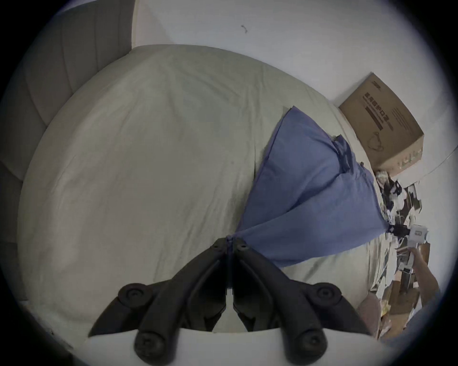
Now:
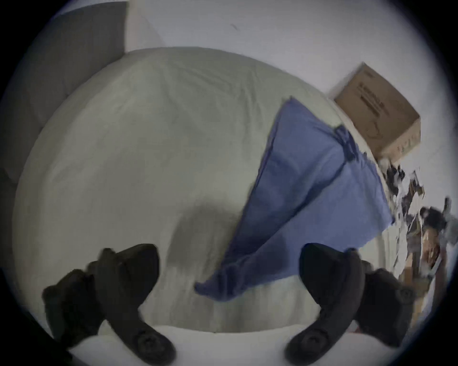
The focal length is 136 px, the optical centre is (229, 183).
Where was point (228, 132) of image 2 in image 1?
[229, 146]
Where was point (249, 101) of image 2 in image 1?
[252, 112]
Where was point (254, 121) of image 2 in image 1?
[255, 134]
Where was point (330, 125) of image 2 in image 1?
[329, 136]
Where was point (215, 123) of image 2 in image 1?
[218, 136]
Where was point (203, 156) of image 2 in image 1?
[205, 169]
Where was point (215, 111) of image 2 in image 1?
[219, 122]
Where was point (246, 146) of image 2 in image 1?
[244, 160]
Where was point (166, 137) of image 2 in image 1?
[173, 148]
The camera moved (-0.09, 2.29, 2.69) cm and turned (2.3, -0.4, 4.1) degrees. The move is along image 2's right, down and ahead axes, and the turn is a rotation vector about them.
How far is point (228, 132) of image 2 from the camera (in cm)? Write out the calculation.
Same point in image 1: (229, 146)
Lens distortion: small
Without the rotation = (229, 146) rotated by (-2.3, 0.4, -4.1) degrees = (228, 152)
Parallax in y = 152 − 132 = 20 px
Pixels from centre = 152 − 183 = -31 px
Depth = (focal length × move down − pixels from centre × move ahead) ÷ parallax = (136 × 2.29 − (-31) × 2.69) ÷ 20 = (311.44 − (-83.39)) ÷ 20 = 394.83 ÷ 20 = 19.7 cm
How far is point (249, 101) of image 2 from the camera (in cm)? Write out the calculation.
Same point in image 1: (252, 112)
Lens distortion: too large to triangulate
Estimated depth ≈ 25.2 cm
